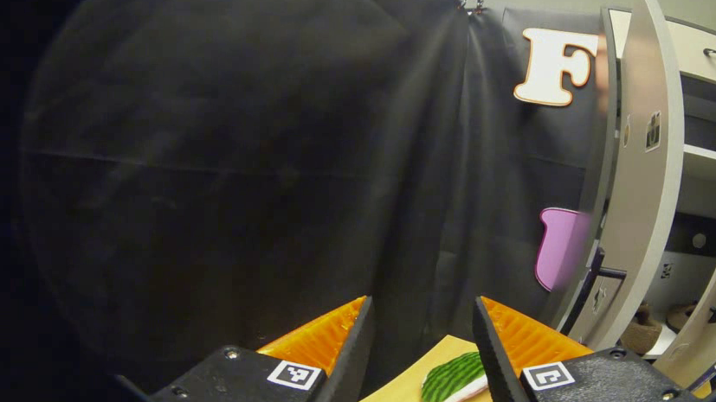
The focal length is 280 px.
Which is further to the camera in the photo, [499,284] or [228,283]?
[499,284]

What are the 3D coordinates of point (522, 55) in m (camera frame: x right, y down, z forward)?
(0.487, -0.521, 0.639)

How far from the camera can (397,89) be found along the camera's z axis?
0.523 m

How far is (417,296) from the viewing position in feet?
2.536

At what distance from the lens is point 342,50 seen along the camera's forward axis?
392 mm

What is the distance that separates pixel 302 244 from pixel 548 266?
686mm

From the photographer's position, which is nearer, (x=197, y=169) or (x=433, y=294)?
(x=197, y=169)

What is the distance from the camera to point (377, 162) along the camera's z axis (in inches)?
21.00

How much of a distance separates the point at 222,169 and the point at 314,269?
25.0cm

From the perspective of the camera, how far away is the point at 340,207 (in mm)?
488

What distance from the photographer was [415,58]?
0.541 m

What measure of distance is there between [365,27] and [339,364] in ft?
1.727

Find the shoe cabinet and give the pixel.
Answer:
[703,71]

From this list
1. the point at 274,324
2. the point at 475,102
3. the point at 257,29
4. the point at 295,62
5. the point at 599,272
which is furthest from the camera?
the point at 475,102

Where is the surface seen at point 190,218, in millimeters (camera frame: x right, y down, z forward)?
(-208, 28, 297)

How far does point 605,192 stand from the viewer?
0.284 metres

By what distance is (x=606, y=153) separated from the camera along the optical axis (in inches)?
11.34

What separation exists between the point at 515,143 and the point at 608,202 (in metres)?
0.464
